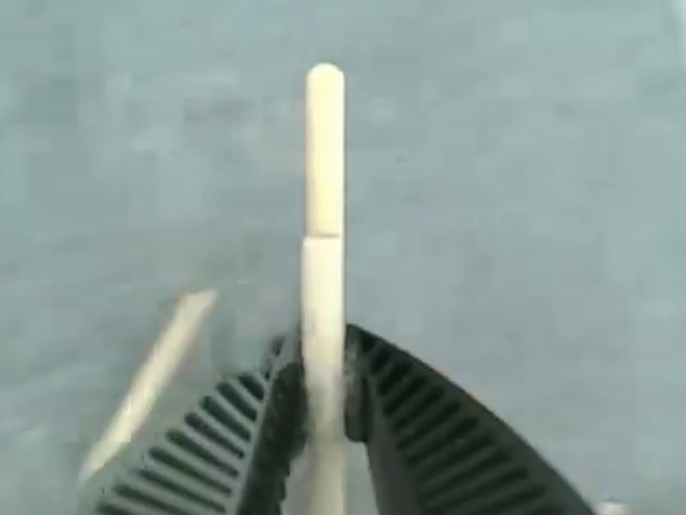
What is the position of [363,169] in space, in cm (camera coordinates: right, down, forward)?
(0.7, -3.1, 25.9)

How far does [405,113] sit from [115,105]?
10.8 centimetres

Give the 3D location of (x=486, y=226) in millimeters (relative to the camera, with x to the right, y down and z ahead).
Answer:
(58, -13, 298)

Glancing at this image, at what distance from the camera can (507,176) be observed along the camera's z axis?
0.306m

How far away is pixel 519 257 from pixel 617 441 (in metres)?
0.111

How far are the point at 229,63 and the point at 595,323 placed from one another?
0.211 metres

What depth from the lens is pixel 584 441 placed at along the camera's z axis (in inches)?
13.26

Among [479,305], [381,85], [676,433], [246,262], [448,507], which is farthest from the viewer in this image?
[676,433]

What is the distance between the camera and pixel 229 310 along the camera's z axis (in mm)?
227

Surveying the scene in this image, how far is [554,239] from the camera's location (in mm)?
325

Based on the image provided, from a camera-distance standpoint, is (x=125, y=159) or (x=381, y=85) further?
(x=381, y=85)

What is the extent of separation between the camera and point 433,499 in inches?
3.59

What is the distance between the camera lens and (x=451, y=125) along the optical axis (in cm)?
28.6

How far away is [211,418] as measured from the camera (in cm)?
10.4

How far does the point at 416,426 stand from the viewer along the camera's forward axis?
0.103m

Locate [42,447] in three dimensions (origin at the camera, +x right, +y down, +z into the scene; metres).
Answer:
(-0.077, 0.048, 0.196)

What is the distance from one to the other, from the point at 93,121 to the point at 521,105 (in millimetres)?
181

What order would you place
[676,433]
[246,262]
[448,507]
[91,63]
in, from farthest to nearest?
[676,433] → [246,262] → [91,63] → [448,507]

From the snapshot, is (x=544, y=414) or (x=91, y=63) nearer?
(x=91, y=63)

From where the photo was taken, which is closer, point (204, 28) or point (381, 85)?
point (204, 28)

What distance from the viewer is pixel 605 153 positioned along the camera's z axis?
349mm

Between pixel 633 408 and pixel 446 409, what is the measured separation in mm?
290

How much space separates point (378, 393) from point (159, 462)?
0.033 m
